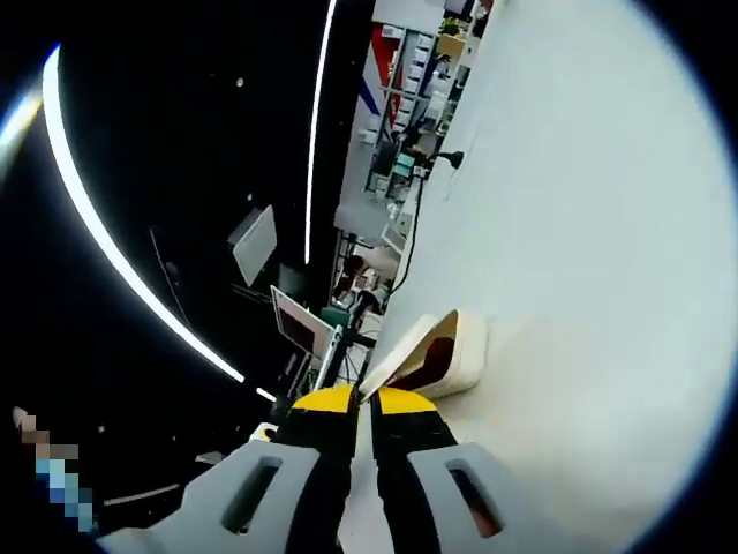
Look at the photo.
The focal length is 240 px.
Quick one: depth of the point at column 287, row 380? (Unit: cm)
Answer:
517.2 cm
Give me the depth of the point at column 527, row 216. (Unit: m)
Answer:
0.132 m
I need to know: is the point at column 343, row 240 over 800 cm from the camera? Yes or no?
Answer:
no
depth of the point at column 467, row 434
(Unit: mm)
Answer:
107 mm
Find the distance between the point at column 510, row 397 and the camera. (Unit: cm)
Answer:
9.1 cm
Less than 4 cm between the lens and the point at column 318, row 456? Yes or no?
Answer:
no
